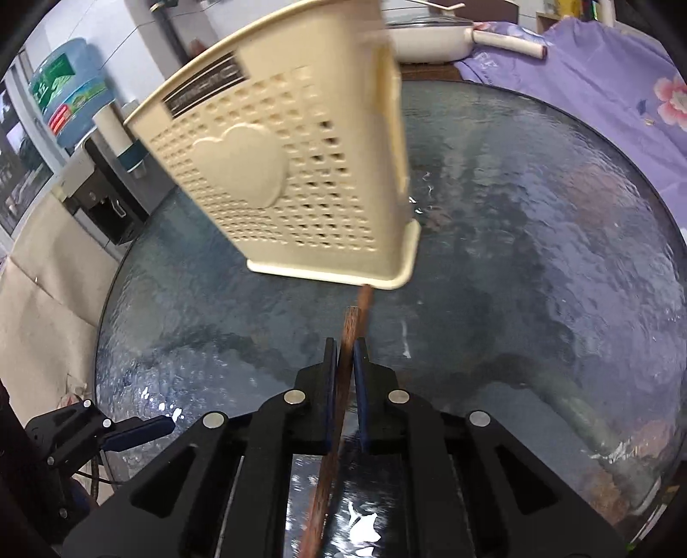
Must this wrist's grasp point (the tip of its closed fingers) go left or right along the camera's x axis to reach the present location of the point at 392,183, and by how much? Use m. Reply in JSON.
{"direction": "right", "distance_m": 0.020}

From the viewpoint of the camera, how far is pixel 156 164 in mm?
678

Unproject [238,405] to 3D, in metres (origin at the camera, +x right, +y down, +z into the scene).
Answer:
(-0.069, 0.085, 0.150)

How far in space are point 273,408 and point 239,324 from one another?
5.07 inches

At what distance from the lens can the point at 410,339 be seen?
0.480 ft

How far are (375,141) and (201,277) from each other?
0.217 meters

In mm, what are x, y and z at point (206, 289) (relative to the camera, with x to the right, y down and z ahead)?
(-126, 12, 221)

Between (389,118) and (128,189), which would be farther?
(128,189)

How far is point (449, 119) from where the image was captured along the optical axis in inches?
11.12

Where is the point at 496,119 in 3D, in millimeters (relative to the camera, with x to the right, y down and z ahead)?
(203, -208, 261)

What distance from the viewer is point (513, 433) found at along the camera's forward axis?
9.8cm

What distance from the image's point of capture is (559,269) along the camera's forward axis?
0.450ft

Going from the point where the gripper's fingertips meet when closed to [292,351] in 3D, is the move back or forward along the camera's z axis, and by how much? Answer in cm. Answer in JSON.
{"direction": "forward", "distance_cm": 3.4}

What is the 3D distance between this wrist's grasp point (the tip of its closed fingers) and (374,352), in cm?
2.6

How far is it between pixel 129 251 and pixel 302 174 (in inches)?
16.67

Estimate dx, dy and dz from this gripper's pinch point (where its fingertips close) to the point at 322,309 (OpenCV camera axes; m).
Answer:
(-0.015, -0.015, 0.045)

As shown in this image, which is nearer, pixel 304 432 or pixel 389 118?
pixel 304 432

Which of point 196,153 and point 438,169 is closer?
point 196,153

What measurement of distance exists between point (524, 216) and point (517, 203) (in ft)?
0.055

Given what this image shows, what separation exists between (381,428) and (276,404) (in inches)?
1.32

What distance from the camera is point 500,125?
0.824 ft

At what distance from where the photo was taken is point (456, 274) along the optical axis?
161 millimetres

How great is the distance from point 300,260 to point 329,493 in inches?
5.72

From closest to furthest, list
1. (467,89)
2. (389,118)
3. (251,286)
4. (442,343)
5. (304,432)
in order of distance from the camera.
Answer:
(304,432)
(389,118)
(442,343)
(251,286)
(467,89)

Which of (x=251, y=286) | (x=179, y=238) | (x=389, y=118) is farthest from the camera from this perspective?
(x=179, y=238)

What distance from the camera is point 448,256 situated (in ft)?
0.556

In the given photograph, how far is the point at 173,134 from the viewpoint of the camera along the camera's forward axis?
0.321ft
